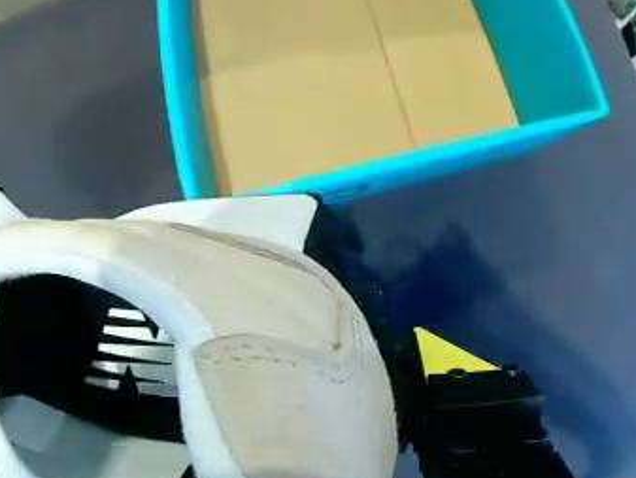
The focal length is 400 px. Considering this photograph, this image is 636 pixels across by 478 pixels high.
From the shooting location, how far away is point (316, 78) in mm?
393

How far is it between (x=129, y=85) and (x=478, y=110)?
0.40m

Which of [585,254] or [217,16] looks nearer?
[217,16]

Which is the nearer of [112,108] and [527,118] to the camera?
[112,108]

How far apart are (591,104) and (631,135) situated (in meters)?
0.26

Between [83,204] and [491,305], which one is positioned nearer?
[83,204]

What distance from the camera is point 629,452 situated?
431 mm

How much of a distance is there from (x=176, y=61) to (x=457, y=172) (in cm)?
30.8

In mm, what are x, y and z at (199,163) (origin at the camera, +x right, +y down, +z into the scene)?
(-92, -55, 290)

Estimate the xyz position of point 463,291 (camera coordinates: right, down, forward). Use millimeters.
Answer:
(155, 60, 408)

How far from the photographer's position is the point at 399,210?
1.321 ft

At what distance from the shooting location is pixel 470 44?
0.42 metres

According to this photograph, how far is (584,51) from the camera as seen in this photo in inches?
11.36

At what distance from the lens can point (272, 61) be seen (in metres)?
0.39

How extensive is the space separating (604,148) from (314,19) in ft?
1.42

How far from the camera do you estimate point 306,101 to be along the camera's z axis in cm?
39.1

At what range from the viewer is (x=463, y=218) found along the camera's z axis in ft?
1.35
